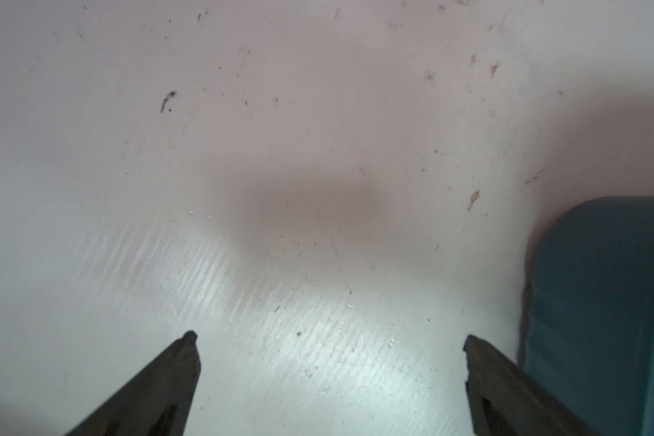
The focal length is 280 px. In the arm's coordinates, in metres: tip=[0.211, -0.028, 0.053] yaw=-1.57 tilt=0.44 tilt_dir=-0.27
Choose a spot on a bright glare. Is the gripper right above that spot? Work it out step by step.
Bright glare: at (294, 320)
Where the gripper would land: (314, 300)
Offset right in the picture ≈ -0.010 m
Offset up in the picture ≈ -0.009 m
Picture right, in the arm's axes = (cos(yaw), sin(yaw)) = (cos(-1.57), sin(-1.57)) = (0.001, -1.000)
Picture up, in the arm's axes = (-sin(yaw), cos(yaw)) = (1.000, 0.001)
Move = offset right · picture right + offset up · picture up = -0.010 · (0.001, -1.000) + (-0.009) · (1.000, 0.001) = (-0.009, 0.010) m
New position = tip + move = (0.211, -0.028) + (-0.009, 0.010) = (0.202, -0.018) m
Length of the move = √((-0.009)² + 0.010²) = 0.013 m
Lined up (within 0.02 m)? 0.013 < 0.02, so yes
